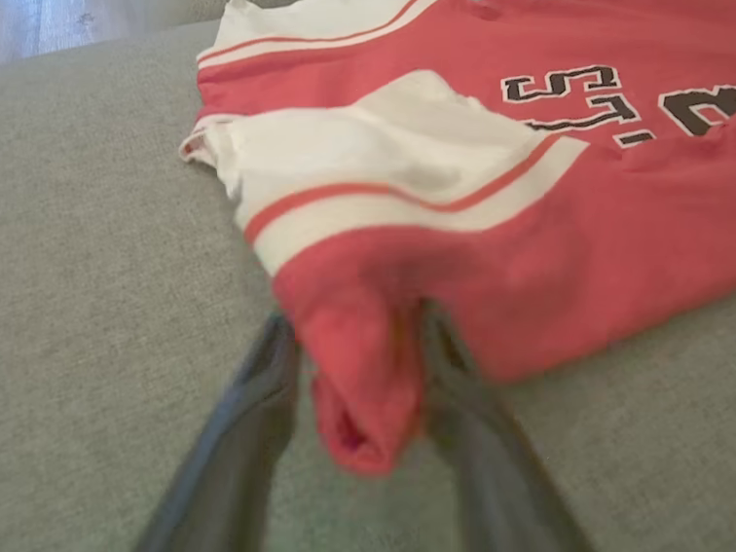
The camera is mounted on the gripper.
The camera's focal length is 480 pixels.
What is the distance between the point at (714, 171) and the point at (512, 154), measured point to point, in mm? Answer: About 90mm.
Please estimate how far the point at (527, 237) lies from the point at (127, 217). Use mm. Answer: About 147mm.
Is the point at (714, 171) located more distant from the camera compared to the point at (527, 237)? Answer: Yes.
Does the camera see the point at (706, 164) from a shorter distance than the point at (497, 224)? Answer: No.
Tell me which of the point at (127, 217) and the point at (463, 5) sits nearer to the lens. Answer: The point at (127, 217).
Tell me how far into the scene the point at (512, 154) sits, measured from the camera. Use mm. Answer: About 186mm.
